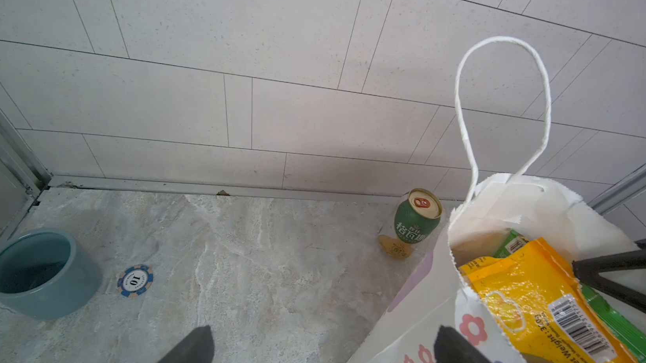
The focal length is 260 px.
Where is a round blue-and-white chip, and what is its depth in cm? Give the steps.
Position in the image: (134, 280)
Endpoints: (129, 268), (142, 293)
Span in pixels = √((142 − 129)² + (293 − 268)²) = 28 px
True span ≈ 3.9 cm
Depth = focal length × true span ÷ span in pixels = 260 × 3.9 ÷ 28 = 36.2 cm
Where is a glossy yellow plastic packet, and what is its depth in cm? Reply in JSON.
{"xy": [538, 305], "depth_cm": 24.5}
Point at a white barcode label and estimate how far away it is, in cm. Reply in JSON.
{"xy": [578, 327], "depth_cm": 23.2}
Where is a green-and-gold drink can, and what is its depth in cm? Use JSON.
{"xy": [415, 223], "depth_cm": 39.3}
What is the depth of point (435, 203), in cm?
40.6
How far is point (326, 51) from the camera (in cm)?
35.7
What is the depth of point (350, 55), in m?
0.366
